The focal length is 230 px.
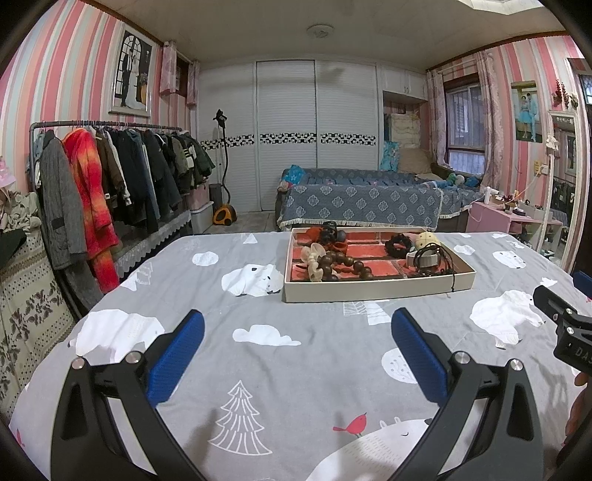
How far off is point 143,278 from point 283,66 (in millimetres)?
3743

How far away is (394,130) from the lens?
10.721 ft

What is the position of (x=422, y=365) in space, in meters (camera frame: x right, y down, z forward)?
(0.045, 0.044, 0.064)

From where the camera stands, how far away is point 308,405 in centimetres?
17.0

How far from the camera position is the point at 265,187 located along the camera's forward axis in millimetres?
3543

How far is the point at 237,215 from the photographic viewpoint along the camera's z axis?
11.599 feet

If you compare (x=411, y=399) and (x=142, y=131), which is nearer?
(x=411, y=399)

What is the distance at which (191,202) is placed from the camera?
2614 millimetres

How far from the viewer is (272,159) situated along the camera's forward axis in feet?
11.133

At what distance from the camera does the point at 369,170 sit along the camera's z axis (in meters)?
3.390

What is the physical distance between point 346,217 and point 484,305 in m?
1.415

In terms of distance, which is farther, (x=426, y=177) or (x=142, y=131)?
(x=426, y=177)

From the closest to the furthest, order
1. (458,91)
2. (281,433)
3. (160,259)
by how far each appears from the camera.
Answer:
(281,433) → (160,259) → (458,91)

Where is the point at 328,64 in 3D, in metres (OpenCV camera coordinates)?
(0.508, -2.829, 2.775)

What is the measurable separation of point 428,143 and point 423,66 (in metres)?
1.432

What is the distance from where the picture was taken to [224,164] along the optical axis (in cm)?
336.9

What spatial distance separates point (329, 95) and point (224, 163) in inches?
78.69
